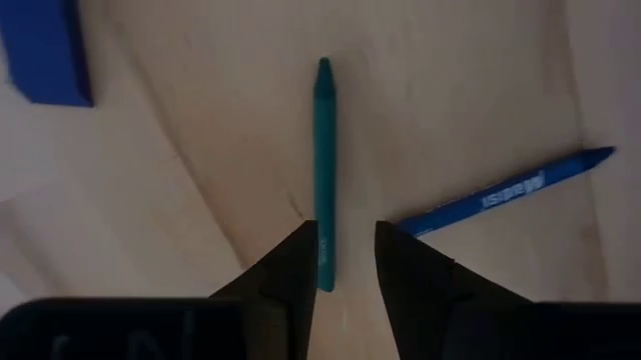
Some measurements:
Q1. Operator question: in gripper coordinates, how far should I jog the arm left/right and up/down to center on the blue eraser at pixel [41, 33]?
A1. Left 97 mm, up 65 mm

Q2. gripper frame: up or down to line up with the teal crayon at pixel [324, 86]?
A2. Up

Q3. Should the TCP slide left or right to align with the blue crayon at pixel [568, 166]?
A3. Right

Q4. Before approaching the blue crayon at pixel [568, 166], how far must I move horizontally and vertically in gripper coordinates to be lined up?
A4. Right 77 mm, up 22 mm

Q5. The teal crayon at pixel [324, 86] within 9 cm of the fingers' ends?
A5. Yes

